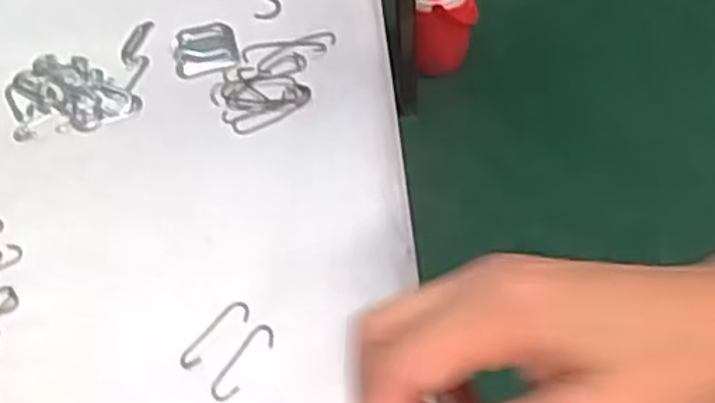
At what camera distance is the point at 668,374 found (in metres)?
0.24

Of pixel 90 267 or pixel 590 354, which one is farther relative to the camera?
pixel 90 267

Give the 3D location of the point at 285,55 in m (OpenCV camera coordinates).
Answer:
(-0.043, -0.086, 0.508)

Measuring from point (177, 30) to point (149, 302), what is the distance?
7.29 inches

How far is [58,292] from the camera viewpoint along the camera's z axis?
422 millimetres

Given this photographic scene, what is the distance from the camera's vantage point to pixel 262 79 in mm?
496

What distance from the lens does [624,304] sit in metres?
0.24

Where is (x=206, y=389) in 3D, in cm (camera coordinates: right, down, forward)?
(-6.8, 8.4, 38.4)

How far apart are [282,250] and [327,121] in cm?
8.5

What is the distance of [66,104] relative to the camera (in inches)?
19.28

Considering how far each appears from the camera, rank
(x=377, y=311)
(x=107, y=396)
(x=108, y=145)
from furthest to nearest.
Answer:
(x=108, y=145)
(x=107, y=396)
(x=377, y=311)

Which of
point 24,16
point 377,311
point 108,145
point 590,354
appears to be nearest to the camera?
point 590,354

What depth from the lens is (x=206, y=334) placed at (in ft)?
1.32

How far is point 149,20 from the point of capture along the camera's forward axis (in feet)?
1.72

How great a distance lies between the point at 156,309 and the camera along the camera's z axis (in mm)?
414

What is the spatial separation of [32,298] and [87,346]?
42mm

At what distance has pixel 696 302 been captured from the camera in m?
0.24

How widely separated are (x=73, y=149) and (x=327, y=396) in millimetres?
210

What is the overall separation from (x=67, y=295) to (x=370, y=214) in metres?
0.16

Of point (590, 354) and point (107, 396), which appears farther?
point (107, 396)

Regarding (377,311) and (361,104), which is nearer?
(377,311)

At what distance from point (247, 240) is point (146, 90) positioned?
12.3 cm

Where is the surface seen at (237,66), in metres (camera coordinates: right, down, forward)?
(-0.070, -0.078, 0.503)
